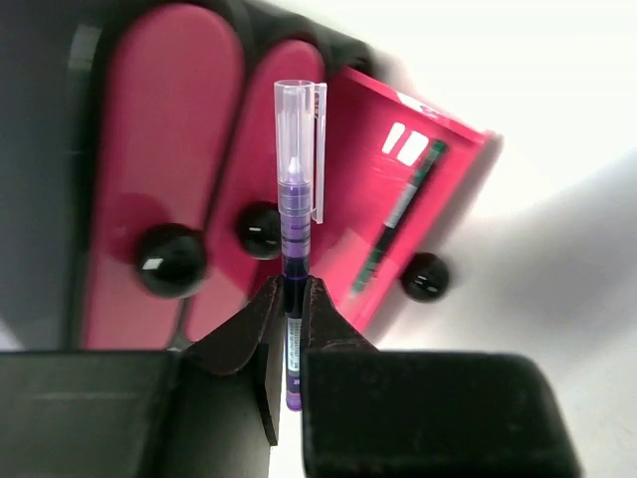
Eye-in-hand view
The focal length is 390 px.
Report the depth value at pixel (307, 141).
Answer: Pixel (307, 141) sits about 11.8 cm away.
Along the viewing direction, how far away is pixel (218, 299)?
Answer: The depth is 23.1 cm.
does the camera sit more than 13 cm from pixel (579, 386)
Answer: yes
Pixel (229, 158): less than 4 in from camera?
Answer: no
